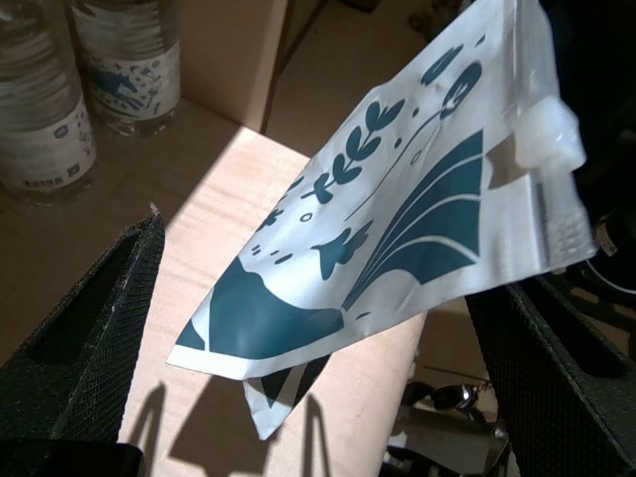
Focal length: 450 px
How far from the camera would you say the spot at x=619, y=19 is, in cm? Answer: 111.4 centimetres
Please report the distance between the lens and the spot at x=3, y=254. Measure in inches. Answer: 11.3 inches
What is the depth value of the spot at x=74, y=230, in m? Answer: 0.308 metres
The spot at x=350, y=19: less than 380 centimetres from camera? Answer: Yes
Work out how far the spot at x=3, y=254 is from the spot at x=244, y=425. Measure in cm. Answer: 19.7 centimetres
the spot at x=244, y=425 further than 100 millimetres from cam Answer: Yes
